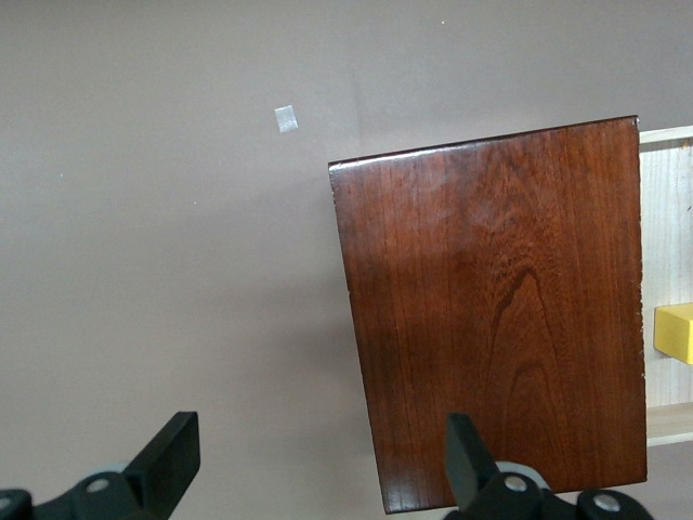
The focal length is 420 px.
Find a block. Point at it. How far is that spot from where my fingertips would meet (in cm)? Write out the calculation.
Where the fingertips would meet: at (323, 423), depth ≈ 16.4 cm
Block: at (674, 333), depth ≈ 44.1 cm
Ahead = object depth − fingertip depth = 44.1 − 16.4 = 27.7 cm
Right of the fingertips ≈ 35.4 cm
Down from the fingertips ≈ 1.0 cm
Total distance = √(ahead² + right² + down²) = √(27.7² + 35.4² + 1.0²) = 45.0 cm
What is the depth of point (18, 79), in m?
0.55
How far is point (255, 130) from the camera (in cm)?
55.2
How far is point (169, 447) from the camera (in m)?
0.13
